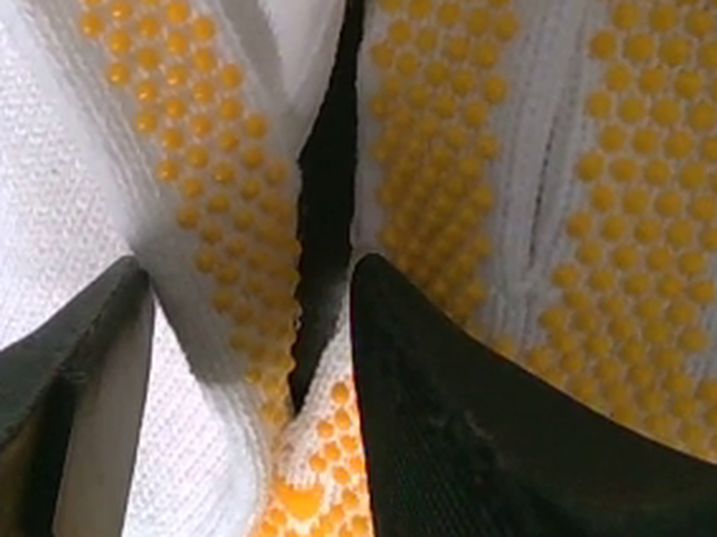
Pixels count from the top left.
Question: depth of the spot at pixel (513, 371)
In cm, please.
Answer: roughly 10.1 cm

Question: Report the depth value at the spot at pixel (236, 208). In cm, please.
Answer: roughly 13.7 cm

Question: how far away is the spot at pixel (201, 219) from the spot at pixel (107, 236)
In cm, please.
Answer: roughly 2.7 cm

